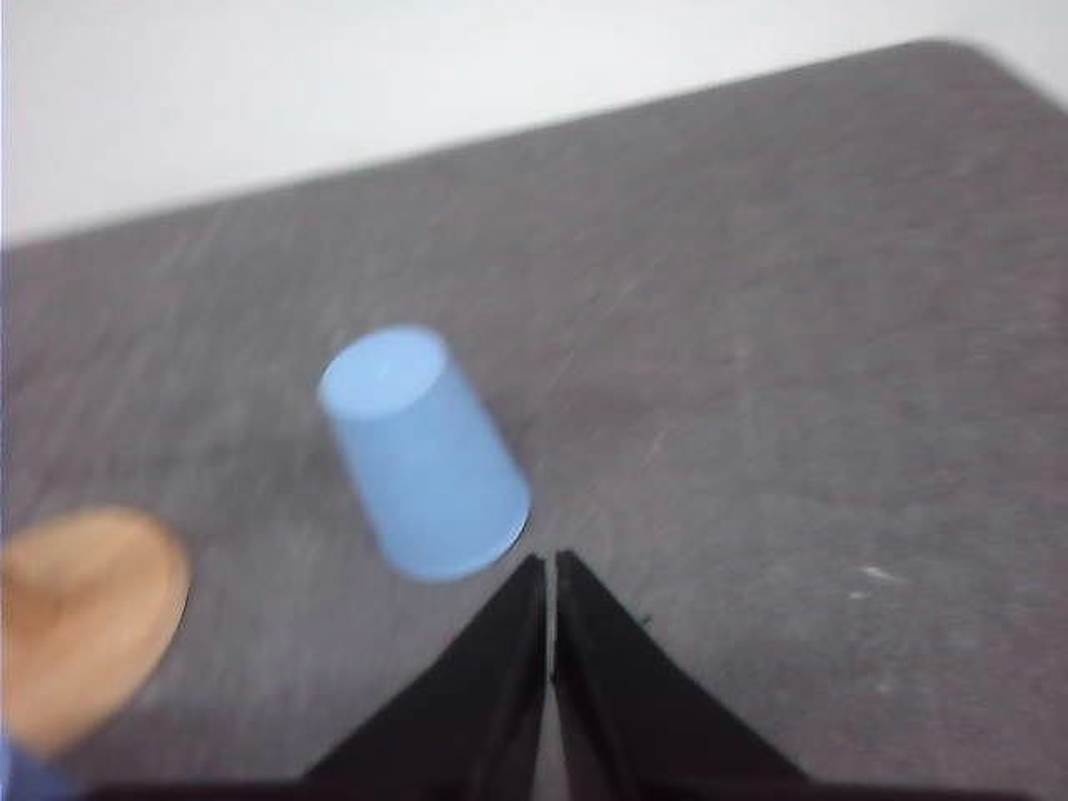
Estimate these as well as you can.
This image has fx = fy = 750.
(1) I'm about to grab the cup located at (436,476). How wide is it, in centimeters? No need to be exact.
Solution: 7
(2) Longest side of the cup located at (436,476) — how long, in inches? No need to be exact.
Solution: 5
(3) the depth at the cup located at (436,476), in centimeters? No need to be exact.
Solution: 34
